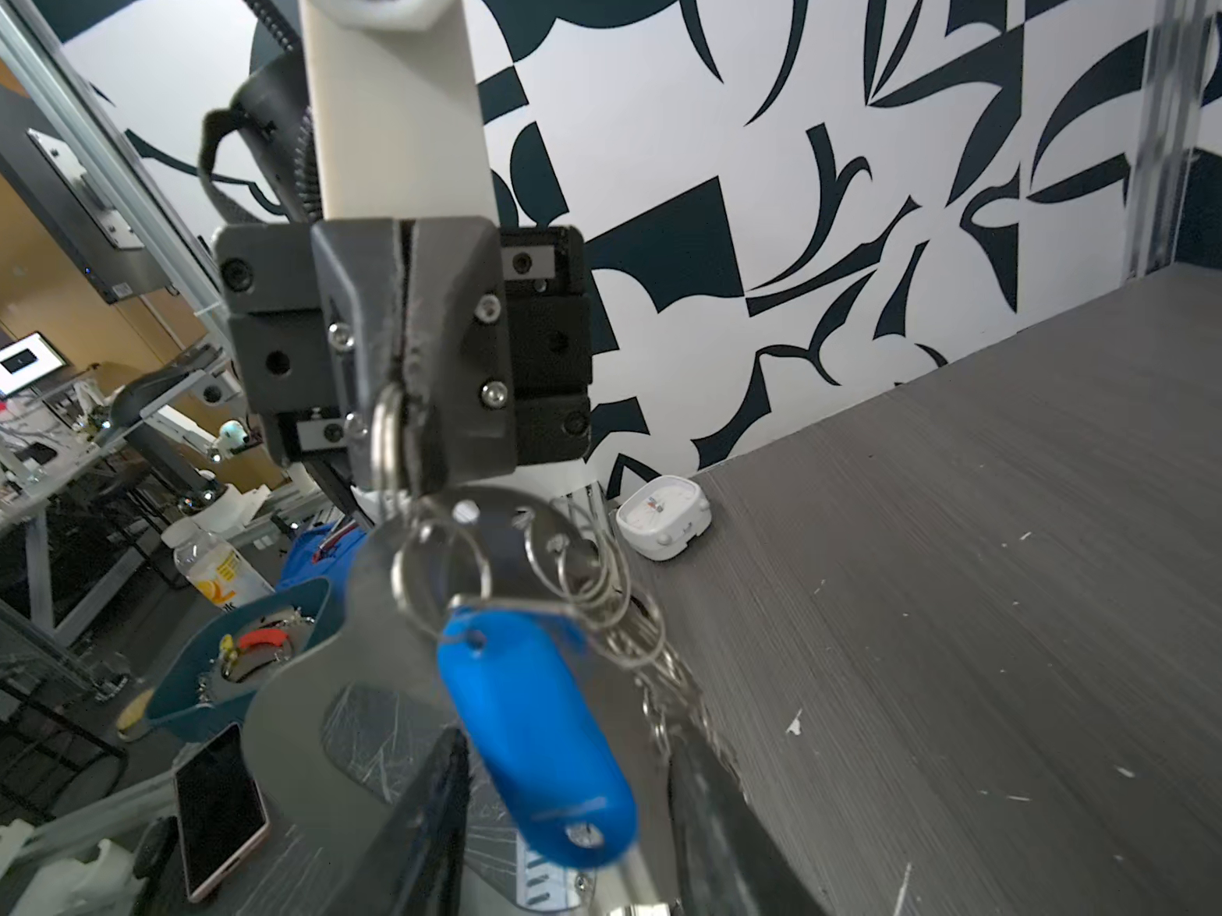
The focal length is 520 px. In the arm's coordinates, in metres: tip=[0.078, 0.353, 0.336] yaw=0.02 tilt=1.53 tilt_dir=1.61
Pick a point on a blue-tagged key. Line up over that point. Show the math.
Blue-tagged key: pixel (524, 712)
Spot straight below the gripper: below the picture
Error right in the picture ≈ 0.004 m
Error up in the picture ≈ -0.009 m, after correcting for the viewing angle (in raw pixels, the point is above the landing spot)
Picture right, in the arm's axes = (cos(yaw), sin(yaw)) = (cos(0.02), sin(0.02)) = (1.000, 0.020)
Picture up, in the arm's axes = (-sin(yaw), cos(yaw)) = (-0.020, 1.000)
Move = error right × picture right + error up × picture up = 0.004 × (1.000, 0.020) + (-0.009) × (-0.020, 1.000) = (0.004, -0.009) m
Target = tip + move = (0.078, 0.353) + (0.004, -0.009) = (0.082, 0.344) m
Length of the move = √(0.004² + (-0.009)²) = 0.010 m
Lined up to begin with (within 0.02 m)? 0.010 < 0.02, so yes
